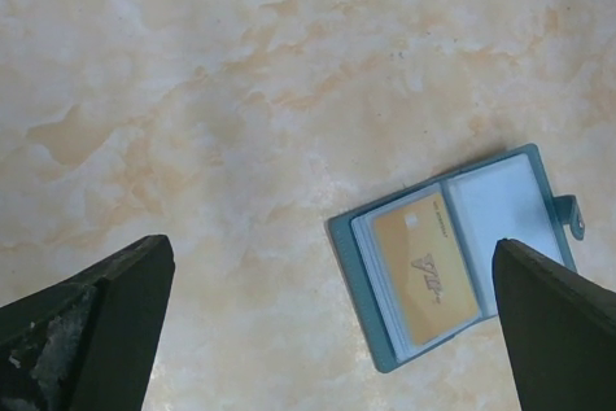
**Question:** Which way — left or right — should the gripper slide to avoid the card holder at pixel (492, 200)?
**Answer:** left

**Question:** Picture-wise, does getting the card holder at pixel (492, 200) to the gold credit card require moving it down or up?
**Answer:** down

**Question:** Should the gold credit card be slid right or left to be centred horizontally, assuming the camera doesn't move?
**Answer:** left

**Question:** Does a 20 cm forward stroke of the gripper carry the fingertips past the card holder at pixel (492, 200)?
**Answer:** yes

